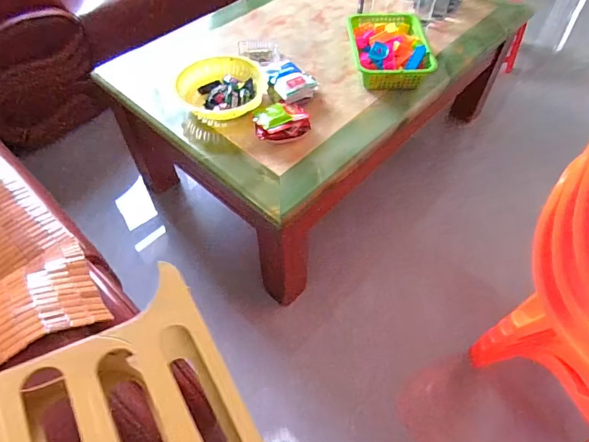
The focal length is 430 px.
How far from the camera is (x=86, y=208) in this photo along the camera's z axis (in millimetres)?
2093

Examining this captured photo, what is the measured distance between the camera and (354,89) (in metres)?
1.20

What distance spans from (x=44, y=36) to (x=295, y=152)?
119.6cm

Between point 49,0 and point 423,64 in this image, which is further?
point 49,0

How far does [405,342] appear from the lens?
4.708ft

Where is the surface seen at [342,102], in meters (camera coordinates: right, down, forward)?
(0.129, -0.321, 1.152)

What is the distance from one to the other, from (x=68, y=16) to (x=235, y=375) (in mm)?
1433

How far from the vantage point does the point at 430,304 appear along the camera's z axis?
139.9 centimetres

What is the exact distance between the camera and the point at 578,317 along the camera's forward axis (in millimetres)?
756

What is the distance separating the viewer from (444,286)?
54.34 inches

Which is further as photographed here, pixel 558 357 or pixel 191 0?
pixel 191 0

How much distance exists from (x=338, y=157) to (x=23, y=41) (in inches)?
51.92

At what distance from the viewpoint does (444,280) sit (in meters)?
1.38

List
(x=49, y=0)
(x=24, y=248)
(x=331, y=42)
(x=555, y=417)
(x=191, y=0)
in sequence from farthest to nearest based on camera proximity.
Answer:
(x=191, y=0)
(x=49, y=0)
(x=331, y=42)
(x=555, y=417)
(x=24, y=248)

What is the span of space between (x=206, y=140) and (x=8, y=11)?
1.03 meters

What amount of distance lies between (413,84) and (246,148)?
1.644ft

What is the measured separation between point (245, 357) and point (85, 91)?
1.27 meters

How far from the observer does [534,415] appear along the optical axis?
114.3cm

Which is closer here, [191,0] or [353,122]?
[353,122]

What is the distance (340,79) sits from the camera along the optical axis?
1238 millimetres

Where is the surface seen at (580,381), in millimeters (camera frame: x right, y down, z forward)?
(572, 321, 852)

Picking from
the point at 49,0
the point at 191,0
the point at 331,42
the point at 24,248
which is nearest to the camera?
the point at 24,248

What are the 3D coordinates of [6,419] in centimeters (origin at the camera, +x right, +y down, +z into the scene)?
(-21.5, 14.7, 31.9)
